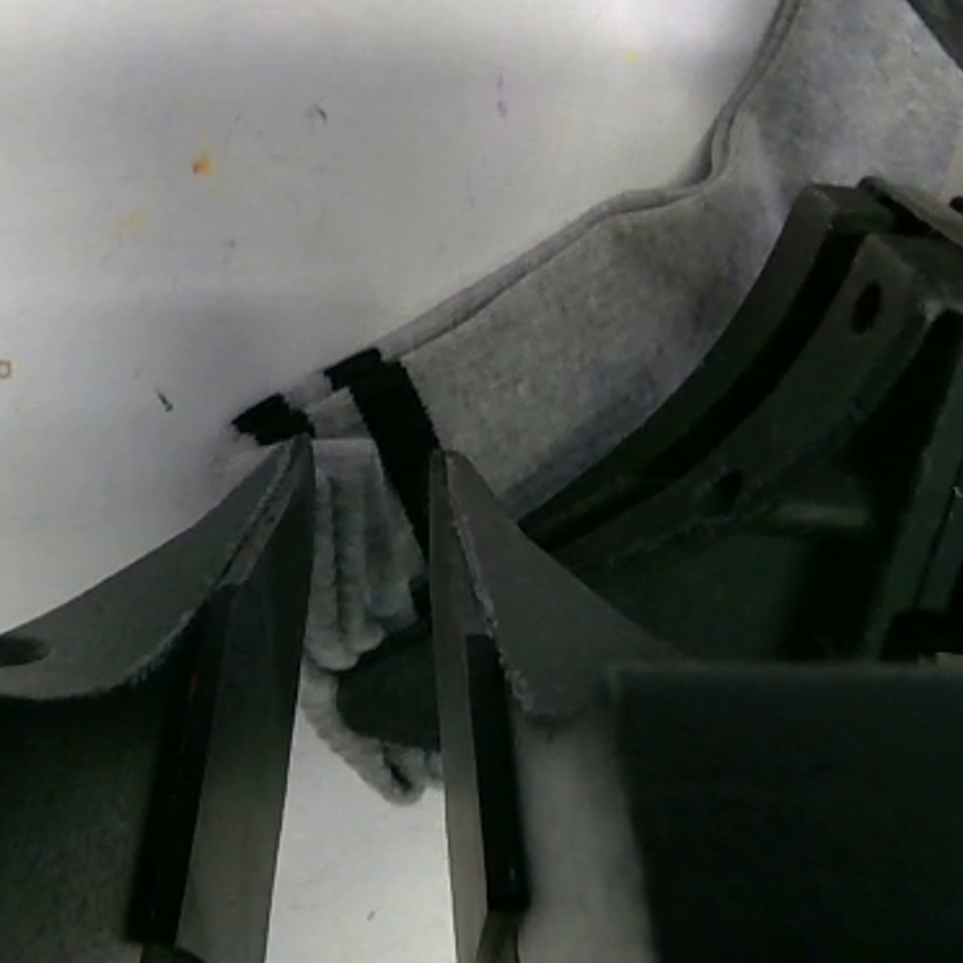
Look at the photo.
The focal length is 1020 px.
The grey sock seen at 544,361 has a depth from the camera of 19 centimetres.
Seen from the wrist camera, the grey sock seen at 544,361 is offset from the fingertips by 3 centimetres to the right.
